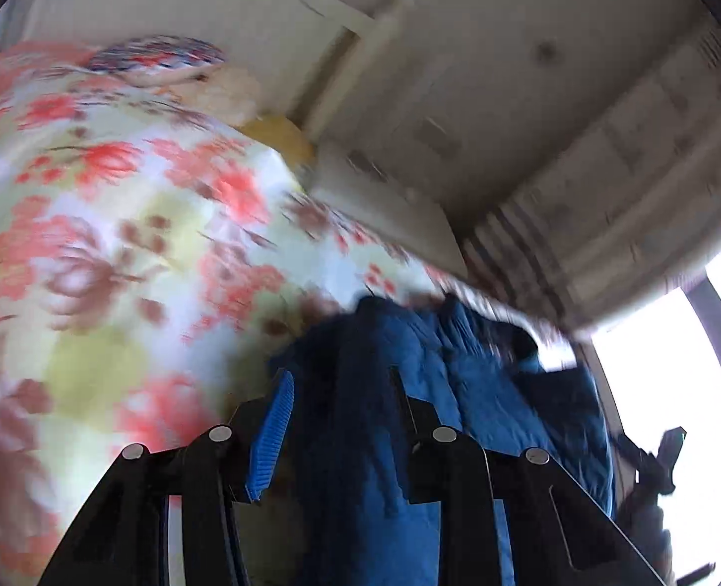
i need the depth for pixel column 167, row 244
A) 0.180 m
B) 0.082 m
A
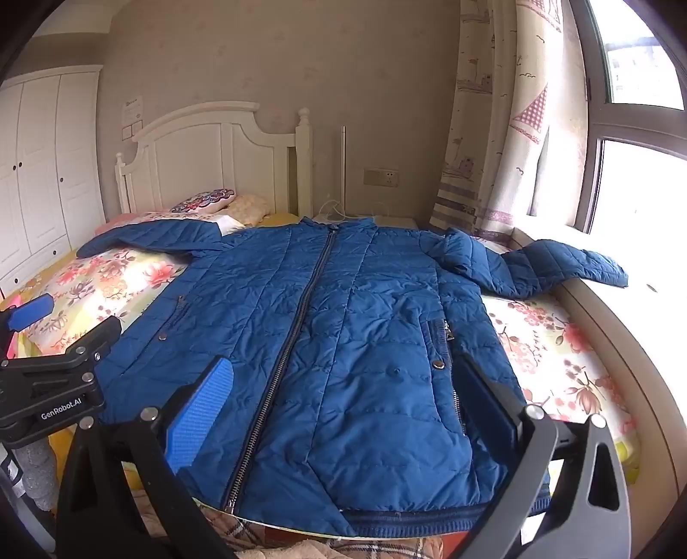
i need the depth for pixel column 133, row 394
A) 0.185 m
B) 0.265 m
A
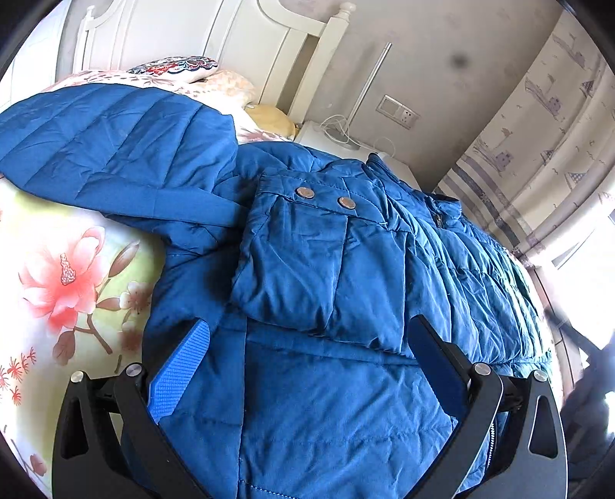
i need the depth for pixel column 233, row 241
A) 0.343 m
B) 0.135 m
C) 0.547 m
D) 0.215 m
B
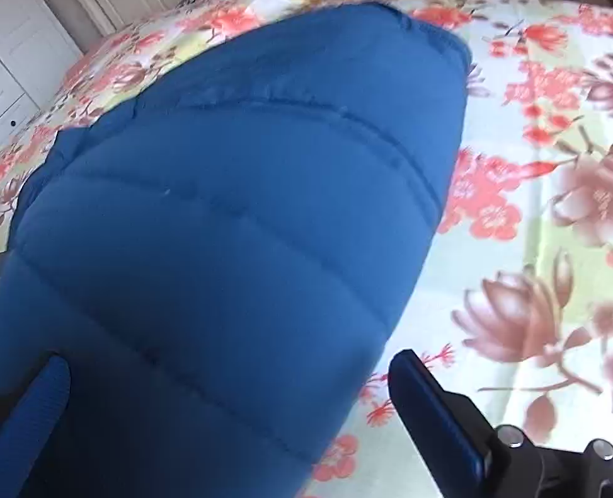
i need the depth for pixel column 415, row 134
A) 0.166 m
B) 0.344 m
A
